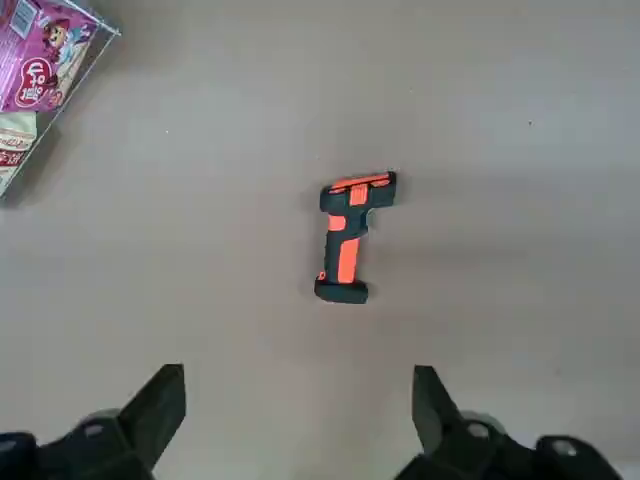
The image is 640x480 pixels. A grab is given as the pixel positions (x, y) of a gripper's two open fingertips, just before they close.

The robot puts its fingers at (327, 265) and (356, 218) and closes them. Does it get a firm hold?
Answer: No

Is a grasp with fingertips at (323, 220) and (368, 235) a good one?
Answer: Yes

